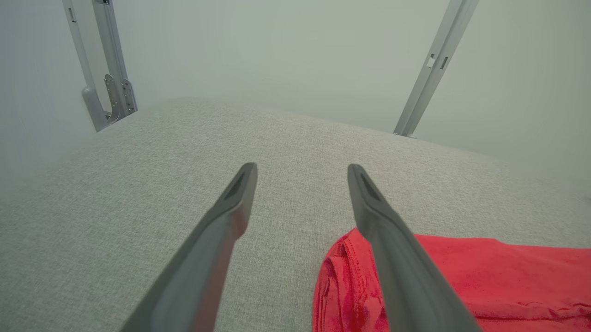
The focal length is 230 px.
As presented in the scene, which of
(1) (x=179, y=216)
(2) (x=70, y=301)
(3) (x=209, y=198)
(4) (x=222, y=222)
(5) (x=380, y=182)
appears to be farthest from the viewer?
(5) (x=380, y=182)

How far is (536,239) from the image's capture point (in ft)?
0.85

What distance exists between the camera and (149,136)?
0.33 m

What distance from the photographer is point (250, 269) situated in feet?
0.63

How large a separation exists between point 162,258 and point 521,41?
94.0 cm

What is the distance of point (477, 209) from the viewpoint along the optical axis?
28.7 centimetres

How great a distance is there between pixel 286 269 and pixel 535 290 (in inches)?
9.56

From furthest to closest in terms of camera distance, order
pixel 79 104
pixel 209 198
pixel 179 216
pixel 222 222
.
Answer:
1. pixel 79 104
2. pixel 209 198
3. pixel 179 216
4. pixel 222 222

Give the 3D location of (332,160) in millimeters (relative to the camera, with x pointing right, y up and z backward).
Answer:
(55, -2, -331)

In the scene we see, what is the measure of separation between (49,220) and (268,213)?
0.21 m

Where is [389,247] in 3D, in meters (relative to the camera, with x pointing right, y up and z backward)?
(0.030, -0.028, -0.071)

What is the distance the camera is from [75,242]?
189 millimetres

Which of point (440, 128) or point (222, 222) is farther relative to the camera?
point (440, 128)

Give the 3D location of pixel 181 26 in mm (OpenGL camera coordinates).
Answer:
(-349, 409, -681)

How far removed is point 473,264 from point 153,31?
94.3 centimetres

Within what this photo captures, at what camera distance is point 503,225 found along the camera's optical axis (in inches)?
10.62

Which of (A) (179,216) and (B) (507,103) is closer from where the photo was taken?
(A) (179,216)

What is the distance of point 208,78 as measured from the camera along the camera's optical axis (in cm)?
75.9

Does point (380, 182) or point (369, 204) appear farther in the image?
point (380, 182)

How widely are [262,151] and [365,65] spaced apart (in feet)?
1.69

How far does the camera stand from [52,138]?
60.6 cm

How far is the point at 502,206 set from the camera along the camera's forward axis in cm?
29.9

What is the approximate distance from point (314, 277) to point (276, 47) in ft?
2.17
